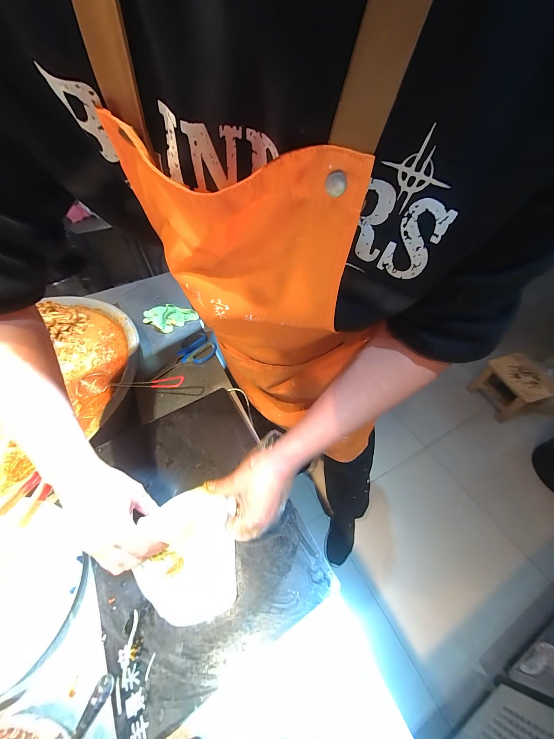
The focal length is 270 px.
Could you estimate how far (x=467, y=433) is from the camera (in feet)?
4.75

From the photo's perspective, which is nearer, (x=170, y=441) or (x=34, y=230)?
(x=34, y=230)

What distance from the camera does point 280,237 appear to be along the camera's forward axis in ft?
0.74

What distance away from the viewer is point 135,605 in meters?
0.37

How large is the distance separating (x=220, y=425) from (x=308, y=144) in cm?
45.6

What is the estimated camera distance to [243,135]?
18.8 centimetres

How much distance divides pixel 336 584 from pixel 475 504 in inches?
46.36

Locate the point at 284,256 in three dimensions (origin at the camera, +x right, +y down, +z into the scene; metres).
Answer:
(0.006, -0.100, 0.237)

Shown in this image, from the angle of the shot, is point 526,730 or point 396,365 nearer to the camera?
point 396,365

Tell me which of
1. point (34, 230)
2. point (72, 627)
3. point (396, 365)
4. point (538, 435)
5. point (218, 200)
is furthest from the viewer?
point (538, 435)

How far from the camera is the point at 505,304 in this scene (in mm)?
272

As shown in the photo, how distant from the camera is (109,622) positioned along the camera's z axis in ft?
1.17

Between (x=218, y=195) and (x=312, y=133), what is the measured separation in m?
0.07

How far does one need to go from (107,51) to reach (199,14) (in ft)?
0.20

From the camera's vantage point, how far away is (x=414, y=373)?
0.33 meters

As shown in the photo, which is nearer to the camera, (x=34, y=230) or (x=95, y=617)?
(x=34, y=230)

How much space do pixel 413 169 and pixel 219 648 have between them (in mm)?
534

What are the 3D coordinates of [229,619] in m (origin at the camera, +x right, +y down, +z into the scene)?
(-0.063, 0.330, 0.353)

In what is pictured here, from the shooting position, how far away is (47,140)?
0.666 feet

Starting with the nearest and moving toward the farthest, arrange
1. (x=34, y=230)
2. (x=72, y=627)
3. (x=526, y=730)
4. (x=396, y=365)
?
(x=34, y=230) → (x=396, y=365) → (x=72, y=627) → (x=526, y=730)

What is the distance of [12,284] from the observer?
0.861ft

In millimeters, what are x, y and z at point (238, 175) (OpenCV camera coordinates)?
(-30, -153, 211)

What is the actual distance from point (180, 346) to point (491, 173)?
0.66 meters
